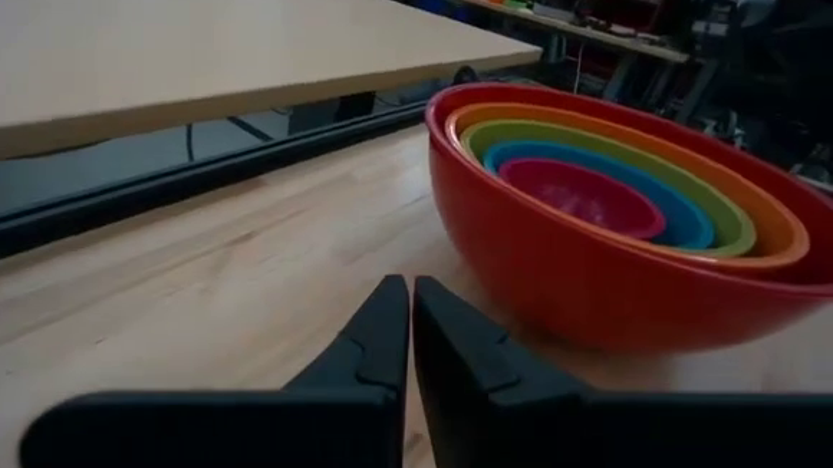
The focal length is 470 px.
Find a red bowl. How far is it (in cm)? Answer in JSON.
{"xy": [579, 191], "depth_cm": 36.9}
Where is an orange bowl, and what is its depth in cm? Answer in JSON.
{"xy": [783, 241], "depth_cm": 26.4}
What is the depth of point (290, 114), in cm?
53.1
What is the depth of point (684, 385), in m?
0.289
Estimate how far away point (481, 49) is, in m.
0.880
